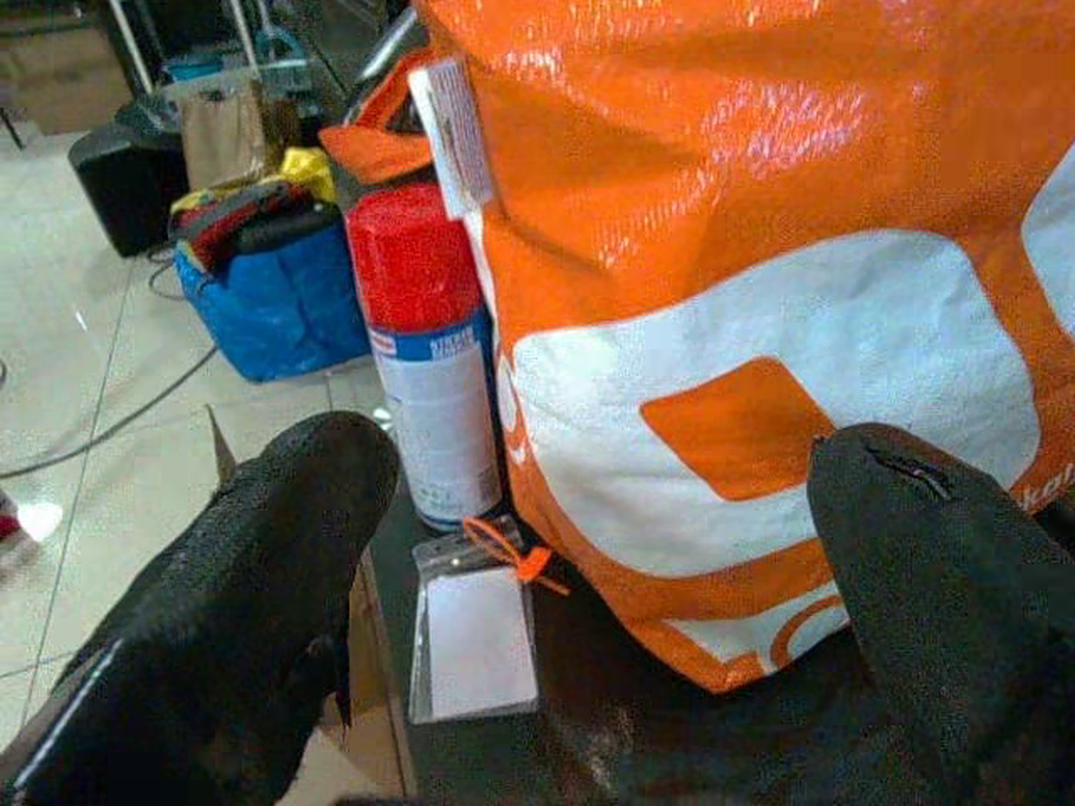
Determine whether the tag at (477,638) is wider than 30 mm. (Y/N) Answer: Y
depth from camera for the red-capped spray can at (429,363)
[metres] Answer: Its depth is about 0.338 m.
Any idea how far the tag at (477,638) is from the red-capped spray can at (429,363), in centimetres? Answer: Approximately 15.1 cm.
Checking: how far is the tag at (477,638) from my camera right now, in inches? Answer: I'd say 14.4 in.
